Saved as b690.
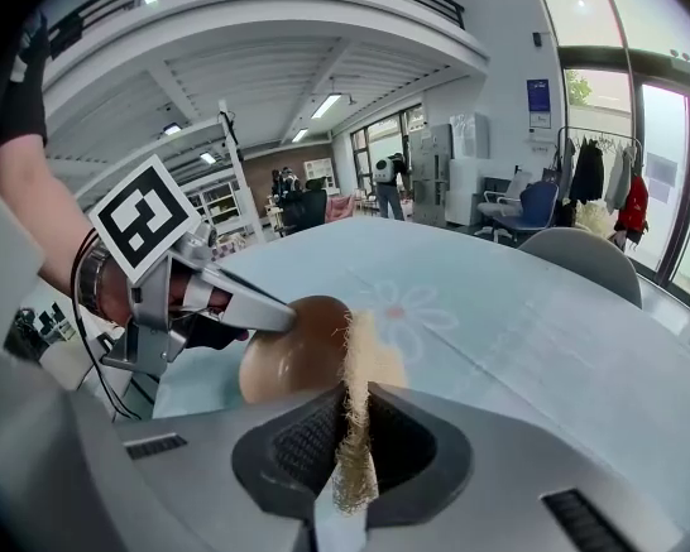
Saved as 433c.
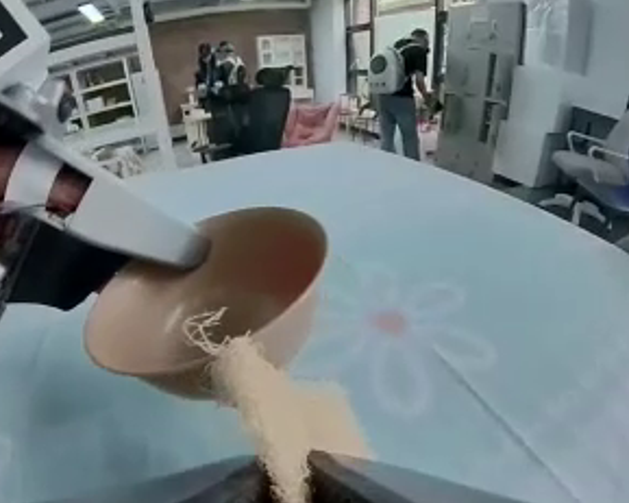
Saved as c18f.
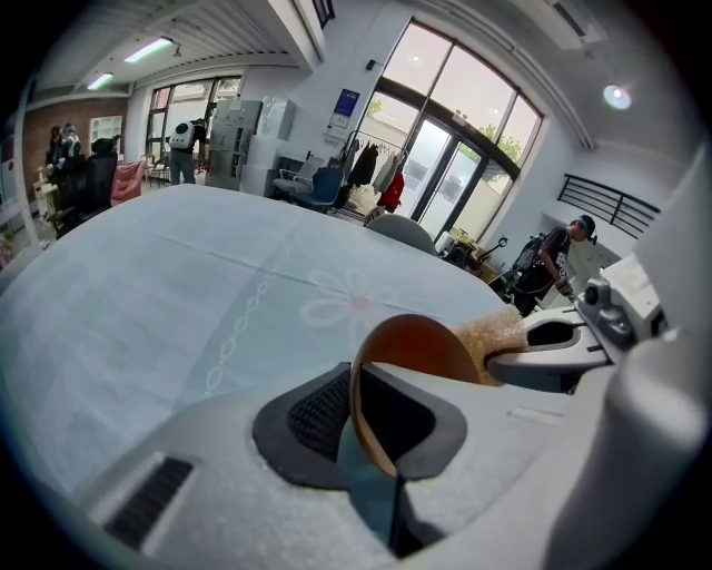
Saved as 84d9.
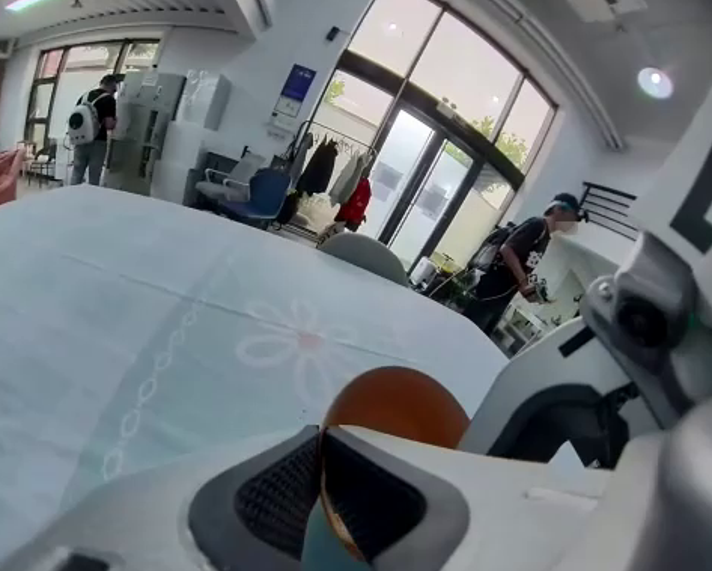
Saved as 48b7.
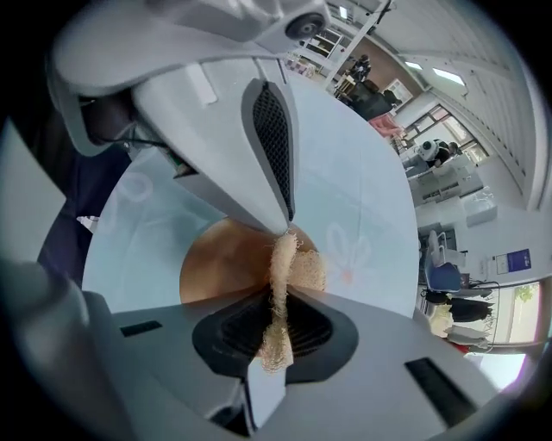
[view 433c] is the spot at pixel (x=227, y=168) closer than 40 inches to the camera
Yes
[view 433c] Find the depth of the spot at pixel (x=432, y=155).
Depth: 153.2 inches.
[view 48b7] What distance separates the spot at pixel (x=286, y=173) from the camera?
About 4.0 inches.
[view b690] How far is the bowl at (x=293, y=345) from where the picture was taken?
7.4 inches, roughly.
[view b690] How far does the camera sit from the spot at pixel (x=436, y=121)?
Approximately 108.6 inches.
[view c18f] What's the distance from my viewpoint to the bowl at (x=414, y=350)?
The bowl at (x=414, y=350) sits about 5.2 inches away.
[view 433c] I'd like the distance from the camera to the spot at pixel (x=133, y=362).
5.0 inches.
